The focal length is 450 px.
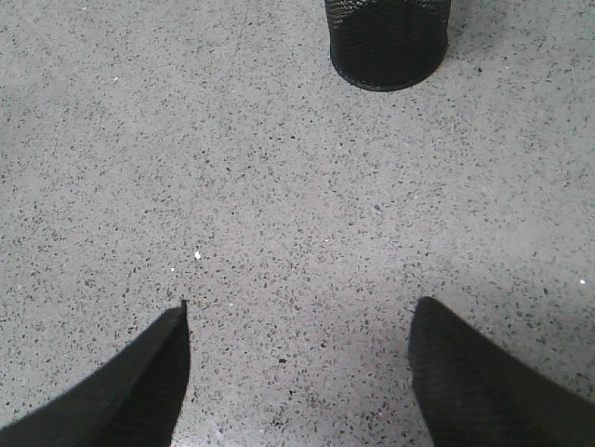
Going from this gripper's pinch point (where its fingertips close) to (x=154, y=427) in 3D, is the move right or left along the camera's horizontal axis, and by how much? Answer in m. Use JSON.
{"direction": "left", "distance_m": 0.029}

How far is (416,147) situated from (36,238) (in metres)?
0.26

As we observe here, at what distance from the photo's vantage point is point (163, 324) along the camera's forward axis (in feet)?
0.33

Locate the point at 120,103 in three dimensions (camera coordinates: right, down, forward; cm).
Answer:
(-13.9, -8.4, 35.2)

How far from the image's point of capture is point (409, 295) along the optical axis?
0.26 meters

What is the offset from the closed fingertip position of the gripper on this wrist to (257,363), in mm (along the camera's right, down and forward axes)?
(-25, 51, 137)

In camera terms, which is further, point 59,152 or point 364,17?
point 59,152

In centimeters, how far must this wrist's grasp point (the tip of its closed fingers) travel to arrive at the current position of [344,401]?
14.1

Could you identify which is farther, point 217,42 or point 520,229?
point 217,42

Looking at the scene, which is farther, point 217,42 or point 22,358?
point 217,42

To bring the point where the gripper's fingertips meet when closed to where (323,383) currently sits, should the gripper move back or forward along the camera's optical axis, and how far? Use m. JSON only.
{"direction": "forward", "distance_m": 0.128}

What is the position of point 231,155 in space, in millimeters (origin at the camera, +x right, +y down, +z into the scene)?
(-49, -41, 315)

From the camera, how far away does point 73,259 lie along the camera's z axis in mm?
302

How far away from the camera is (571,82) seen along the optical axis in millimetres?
292

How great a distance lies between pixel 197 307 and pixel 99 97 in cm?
19.5

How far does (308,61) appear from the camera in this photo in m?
0.34

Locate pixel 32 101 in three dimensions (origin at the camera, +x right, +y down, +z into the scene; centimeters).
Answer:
(-21.6, -9.0, 36.9)

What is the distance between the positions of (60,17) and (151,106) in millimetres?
148

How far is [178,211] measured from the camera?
11.95 inches

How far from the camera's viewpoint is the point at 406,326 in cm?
24.9

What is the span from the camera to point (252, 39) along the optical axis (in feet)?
1.17

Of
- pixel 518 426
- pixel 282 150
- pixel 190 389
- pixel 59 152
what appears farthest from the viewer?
pixel 59 152

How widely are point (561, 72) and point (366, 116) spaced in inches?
4.99

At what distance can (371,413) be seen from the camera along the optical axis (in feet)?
0.77

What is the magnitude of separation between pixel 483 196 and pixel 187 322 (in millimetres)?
216

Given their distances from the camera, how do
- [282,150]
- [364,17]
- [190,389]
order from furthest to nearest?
[282,150], [364,17], [190,389]

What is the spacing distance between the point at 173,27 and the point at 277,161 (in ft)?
0.54
